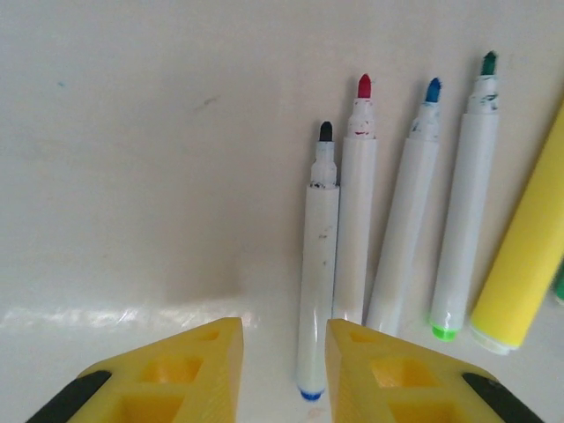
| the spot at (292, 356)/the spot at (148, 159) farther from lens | the spot at (292, 356) |
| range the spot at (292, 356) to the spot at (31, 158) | 4 inches |
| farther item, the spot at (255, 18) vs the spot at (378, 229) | the spot at (378, 229) |
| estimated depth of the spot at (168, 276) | 4 inches |
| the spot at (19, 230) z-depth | 4 inches |
